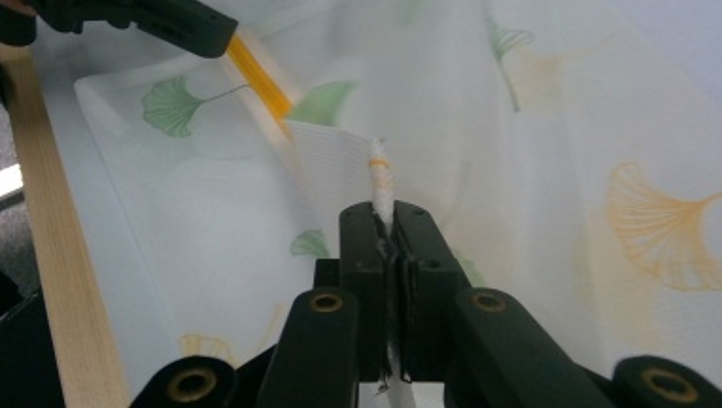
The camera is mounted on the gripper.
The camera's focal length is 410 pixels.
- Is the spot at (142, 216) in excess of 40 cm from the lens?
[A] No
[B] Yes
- A
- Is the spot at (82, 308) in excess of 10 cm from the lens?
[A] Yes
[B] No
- A
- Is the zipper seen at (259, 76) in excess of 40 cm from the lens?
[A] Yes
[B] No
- B
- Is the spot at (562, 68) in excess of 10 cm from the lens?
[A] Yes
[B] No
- A
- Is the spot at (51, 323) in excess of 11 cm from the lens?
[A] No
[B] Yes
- B
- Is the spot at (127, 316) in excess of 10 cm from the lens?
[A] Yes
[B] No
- A
